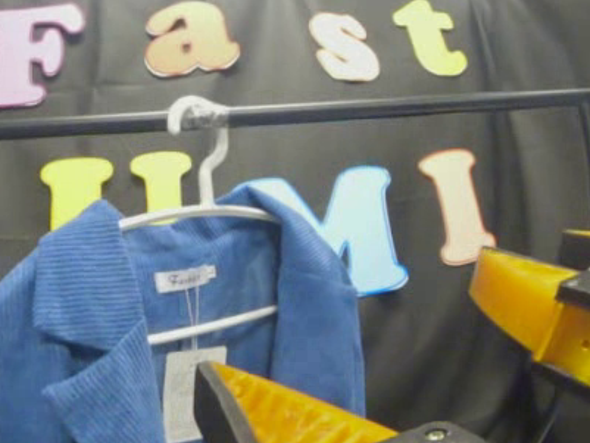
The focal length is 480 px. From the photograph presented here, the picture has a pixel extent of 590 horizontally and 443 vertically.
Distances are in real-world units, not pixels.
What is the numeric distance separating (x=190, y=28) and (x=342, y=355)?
1.012 m

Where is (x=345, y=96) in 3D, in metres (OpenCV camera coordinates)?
(0.135, -0.324, 1.113)

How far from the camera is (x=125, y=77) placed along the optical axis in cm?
101.8

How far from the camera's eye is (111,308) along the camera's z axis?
0.248 meters

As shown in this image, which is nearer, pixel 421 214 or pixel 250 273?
pixel 250 273

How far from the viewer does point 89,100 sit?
0.984 meters

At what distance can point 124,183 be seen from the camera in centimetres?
97.4

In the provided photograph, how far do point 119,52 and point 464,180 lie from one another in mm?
912

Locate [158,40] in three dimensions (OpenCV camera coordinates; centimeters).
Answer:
(-32.0, -51.2, 105.9)

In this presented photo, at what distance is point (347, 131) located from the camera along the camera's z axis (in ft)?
3.474

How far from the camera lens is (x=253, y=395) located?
0.140 metres

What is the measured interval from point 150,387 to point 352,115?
0.915 feet

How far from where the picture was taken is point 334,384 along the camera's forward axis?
0.386 metres

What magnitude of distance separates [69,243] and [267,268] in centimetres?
19.8

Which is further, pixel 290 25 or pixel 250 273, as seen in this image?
pixel 290 25

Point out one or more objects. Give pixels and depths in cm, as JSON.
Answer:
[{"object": "black rail", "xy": [130, 124], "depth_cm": 34.8}, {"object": "blue corduroy jacket", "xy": [90, 421], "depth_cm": 23.0}]

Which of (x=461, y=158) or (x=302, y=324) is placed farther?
(x=461, y=158)

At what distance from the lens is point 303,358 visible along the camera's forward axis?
1.272 ft
